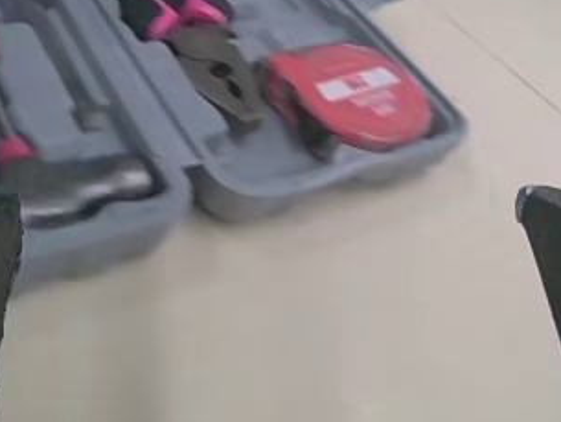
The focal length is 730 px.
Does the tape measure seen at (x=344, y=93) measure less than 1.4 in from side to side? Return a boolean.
False
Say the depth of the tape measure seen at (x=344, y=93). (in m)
0.277 m
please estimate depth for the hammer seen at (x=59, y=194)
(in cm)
21.4 cm
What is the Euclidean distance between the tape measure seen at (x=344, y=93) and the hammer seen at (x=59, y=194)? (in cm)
11.8 cm
